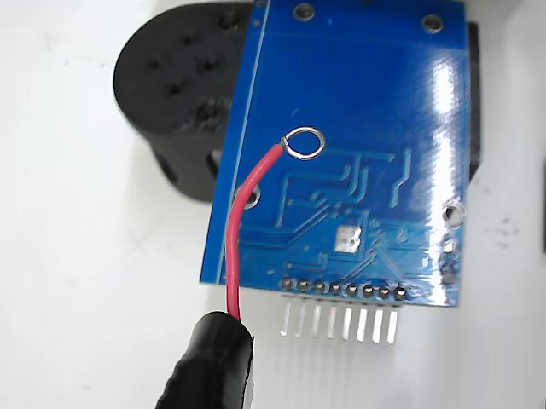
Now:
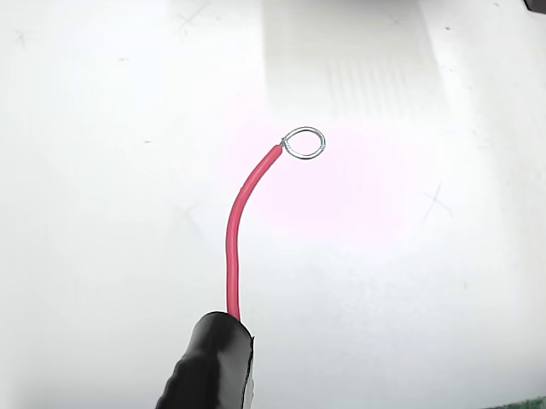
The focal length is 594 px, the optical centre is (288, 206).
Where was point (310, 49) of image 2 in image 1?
[258, 309]
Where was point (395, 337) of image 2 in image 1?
out of view
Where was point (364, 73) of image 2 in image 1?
[312, 350]
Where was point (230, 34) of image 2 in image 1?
[178, 271]
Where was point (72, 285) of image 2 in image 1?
out of view
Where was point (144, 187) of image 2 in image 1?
out of view
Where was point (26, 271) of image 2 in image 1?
out of view
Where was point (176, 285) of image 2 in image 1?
out of view
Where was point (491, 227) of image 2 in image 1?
out of view
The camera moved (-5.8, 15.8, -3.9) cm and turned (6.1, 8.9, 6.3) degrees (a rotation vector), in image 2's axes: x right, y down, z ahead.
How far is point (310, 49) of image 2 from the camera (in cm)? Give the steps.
In image 1: (258, 309)
Lens distortion: too large to triangulate
Depth ≈ 29.3 cm
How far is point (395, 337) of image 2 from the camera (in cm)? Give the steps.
In image 1: out of view, so can't triangulate
Depth ≈ 23.1 cm
